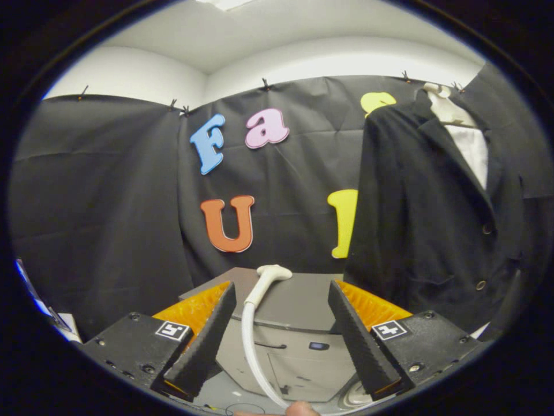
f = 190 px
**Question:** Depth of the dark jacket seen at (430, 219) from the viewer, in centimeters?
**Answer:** It's 20.7 centimeters away.

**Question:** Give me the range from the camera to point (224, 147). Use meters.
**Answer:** Looks like 0.833 meters.

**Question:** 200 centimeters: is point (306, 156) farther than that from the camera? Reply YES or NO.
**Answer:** NO

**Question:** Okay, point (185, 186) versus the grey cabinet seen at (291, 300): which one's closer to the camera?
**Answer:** The grey cabinet seen at (291, 300) is closest.

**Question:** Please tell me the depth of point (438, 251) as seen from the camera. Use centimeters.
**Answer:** It's 18.6 centimeters away.

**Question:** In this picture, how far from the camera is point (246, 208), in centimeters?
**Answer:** Its depth is about 81.6 centimeters.

